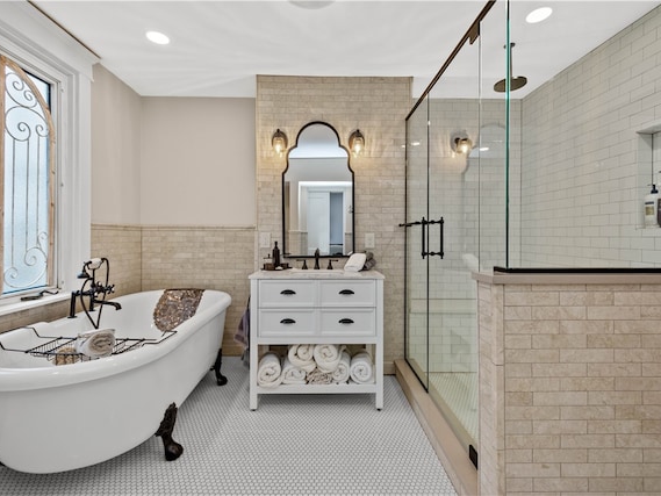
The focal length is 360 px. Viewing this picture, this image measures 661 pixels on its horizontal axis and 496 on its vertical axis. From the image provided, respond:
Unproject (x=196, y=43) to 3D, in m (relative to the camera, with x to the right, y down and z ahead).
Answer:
(-0.92, -1.40, 2.49)

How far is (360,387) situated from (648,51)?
2.29m

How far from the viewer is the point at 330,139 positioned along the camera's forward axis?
3078 mm

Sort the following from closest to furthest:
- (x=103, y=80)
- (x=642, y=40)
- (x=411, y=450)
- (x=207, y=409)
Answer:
(x=642, y=40)
(x=411, y=450)
(x=207, y=409)
(x=103, y=80)

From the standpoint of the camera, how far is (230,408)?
7.97 ft

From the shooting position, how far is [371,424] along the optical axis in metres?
2.26

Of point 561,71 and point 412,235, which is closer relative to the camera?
point 561,71

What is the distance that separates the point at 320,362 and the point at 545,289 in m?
1.57

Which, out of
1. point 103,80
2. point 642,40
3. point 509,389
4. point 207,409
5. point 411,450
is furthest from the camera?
point 103,80

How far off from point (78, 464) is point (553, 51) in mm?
2854

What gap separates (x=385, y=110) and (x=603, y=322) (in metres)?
2.34

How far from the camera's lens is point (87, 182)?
263 centimetres

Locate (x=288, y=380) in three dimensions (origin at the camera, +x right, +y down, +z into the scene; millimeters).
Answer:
(-285, 897, 2466)

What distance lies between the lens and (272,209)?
10.1 feet

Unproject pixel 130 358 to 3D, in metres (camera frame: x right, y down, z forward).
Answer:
(-0.87, 0.48, 1.58)

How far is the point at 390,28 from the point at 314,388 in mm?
2389

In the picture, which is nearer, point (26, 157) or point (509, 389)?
point (509, 389)

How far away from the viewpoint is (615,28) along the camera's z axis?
5.65ft

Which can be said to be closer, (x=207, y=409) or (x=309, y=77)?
(x=207, y=409)

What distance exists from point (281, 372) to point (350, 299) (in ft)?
2.25

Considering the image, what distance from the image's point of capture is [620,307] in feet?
4.20

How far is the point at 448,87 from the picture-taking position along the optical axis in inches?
84.5

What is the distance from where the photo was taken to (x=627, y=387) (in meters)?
1.28
